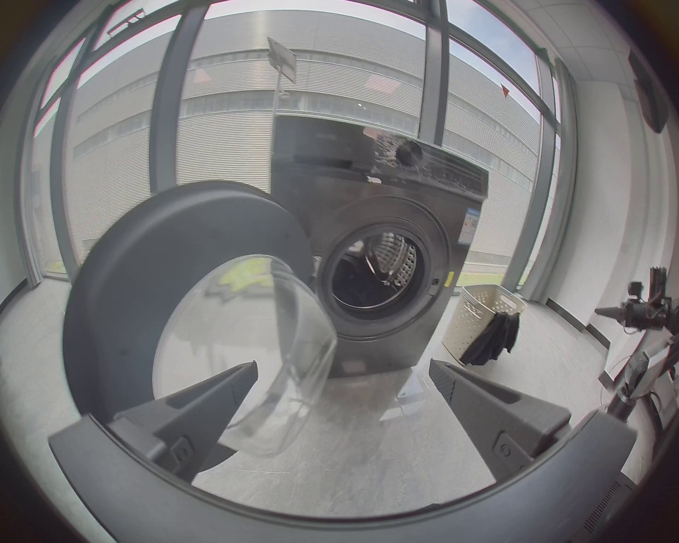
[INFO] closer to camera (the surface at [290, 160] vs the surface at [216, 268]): the surface at [216, 268]
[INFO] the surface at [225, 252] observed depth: 17 cm
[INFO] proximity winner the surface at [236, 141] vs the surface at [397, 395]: the surface at [397, 395]
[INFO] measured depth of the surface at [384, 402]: 61 cm
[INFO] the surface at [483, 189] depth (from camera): 42 cm
